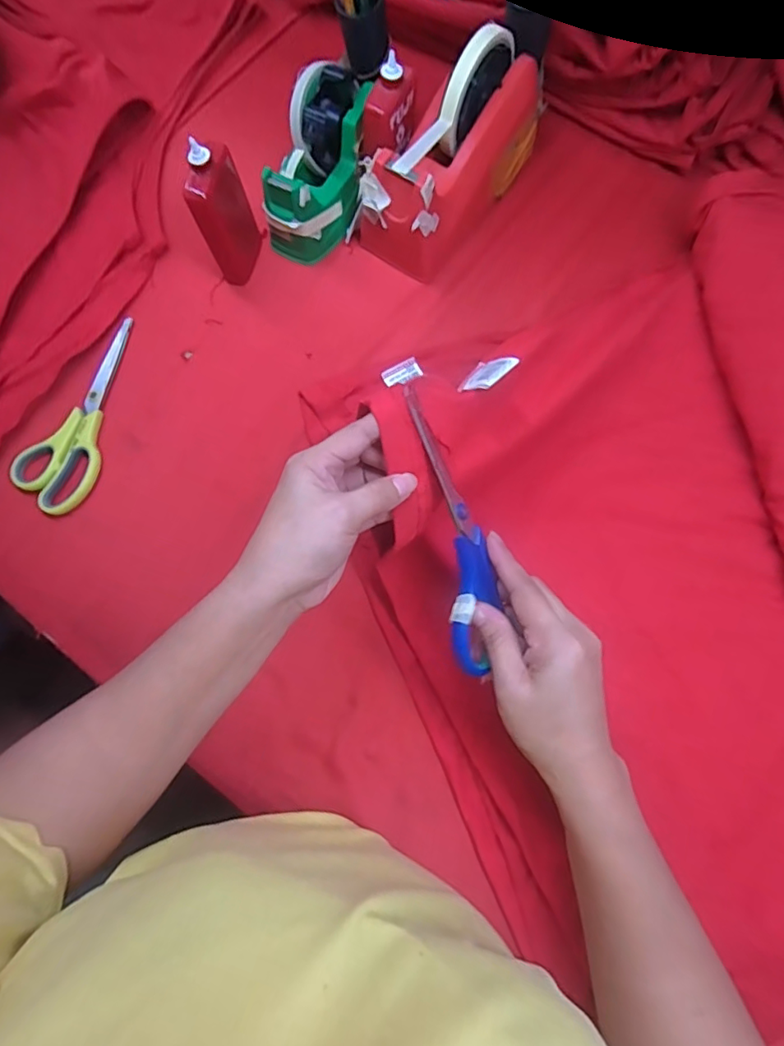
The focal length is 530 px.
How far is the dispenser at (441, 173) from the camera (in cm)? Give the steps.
Opposite edges: (534, 58), (371, 253)
Physical size ≈ 22.1 cm
Size in the image = sqrt((534 - 371)^2 + (253 - 58)^2) = 254 px
Depth = focal length * physical size / size in the image = 530 * 22.1 / 254 = 46.1 cm
